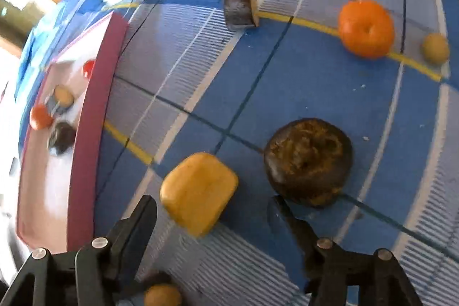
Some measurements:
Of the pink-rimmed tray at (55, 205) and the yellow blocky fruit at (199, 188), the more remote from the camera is the pink-rimmed tray.
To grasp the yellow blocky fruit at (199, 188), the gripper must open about 3 cm.
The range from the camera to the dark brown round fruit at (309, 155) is 10 cm.
